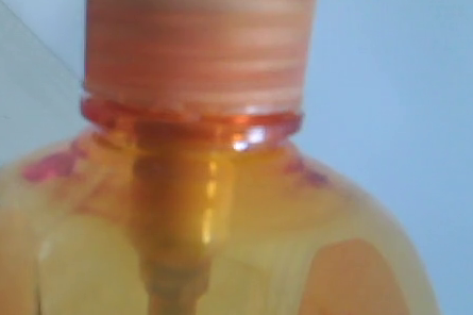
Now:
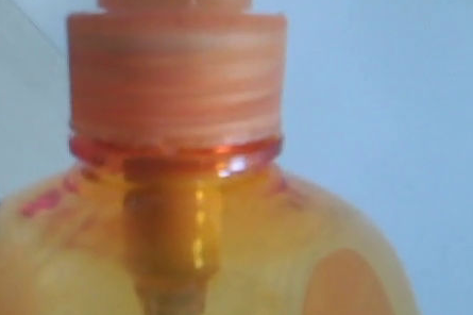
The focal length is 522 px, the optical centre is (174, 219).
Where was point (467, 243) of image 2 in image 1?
[465, 239]
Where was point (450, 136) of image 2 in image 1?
[446, 134]
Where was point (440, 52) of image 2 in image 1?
[435, 50]
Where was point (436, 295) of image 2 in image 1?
[435, 292]
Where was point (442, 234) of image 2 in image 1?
[440, 231]
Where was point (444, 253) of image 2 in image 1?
[443, 250]
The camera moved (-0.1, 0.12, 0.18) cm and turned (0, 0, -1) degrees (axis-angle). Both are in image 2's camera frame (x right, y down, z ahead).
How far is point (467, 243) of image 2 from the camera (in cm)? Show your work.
Match in image 1: (465, 239)
Lens distortion: small
With the camera's turn undone = (465, 239) rotated by (0, 0, 1) degrees = (465, 244)
Shift in x = 465 - 467 = -2 px, too small to triangulate
Estimated depth ≈ 49.2 cm
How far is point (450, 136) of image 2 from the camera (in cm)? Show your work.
Match in image 1: (446, 134)
Lens distortion: small
With the camera's turn undone = (446, 134) rotated by (0, 0, 1) degrees = (447, 139)
Shift in x = 447 - 450 = -3 px, too small to triangulate
Estimated depth ≈ 47.2 cm
